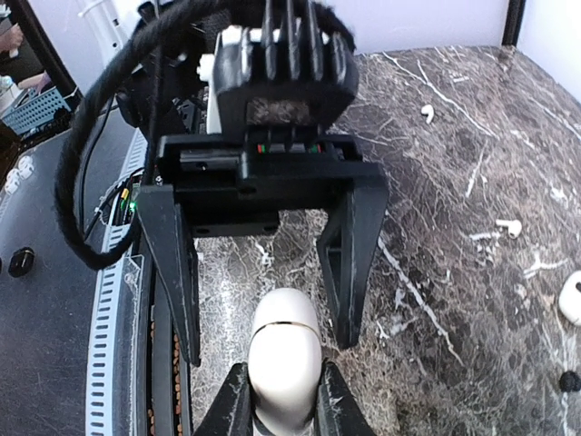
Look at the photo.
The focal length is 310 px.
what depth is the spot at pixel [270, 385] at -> Measured from the camera, the spot at pixel [270, 385] is 7.7 centimeters away.
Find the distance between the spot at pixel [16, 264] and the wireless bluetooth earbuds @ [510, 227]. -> Measured in 3D, the distance from the spot at pixel [16, 264] to the wireless bluetooth earbuds @ [510, 227] is 65.4 centimeters.
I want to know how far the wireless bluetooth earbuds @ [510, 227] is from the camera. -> Along the camera's viewing axis, the wireless bluetooth earbuds @ [510, 227] is 27.4 centimeters out.
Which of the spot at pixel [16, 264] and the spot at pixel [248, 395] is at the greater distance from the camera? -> In terms of distance to the camera, between the spot at pixel [16, 264] and the spot at pixel [248, 395] the larger belongs to the spot at pixel [16, 264].
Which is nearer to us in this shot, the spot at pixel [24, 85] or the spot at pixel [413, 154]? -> When the spot at pixel [24, 85] and the spot at pixel [413, 154] are compared by distance to the camera, the closer is the spot at pixel [413, 154].
